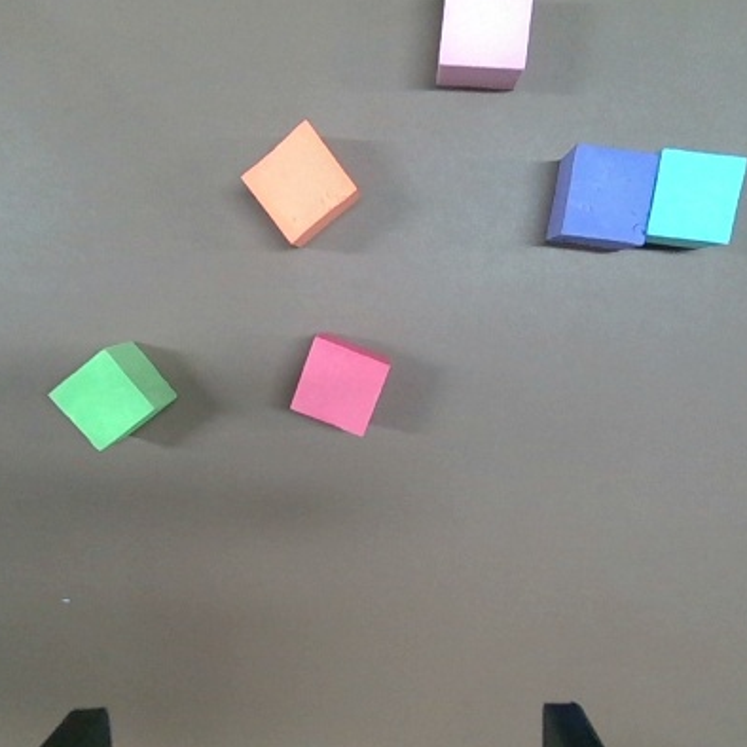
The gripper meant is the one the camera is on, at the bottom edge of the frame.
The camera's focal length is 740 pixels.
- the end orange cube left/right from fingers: 4.1cm left
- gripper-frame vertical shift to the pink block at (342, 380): 6.5cm up
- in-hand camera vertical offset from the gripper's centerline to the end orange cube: 20.7cm up
